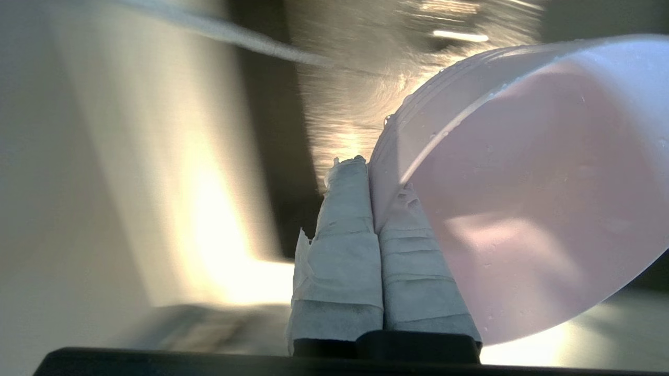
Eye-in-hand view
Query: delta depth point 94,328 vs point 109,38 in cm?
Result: Around 10.4 centimeters.
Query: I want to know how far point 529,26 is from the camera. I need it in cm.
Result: Around 43.5 centimeters.
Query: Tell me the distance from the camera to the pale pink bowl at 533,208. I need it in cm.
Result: Around 18.4 centimeters.
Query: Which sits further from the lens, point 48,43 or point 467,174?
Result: Point 48,43.
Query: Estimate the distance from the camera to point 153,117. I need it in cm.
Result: Around 42.1 centimeters.
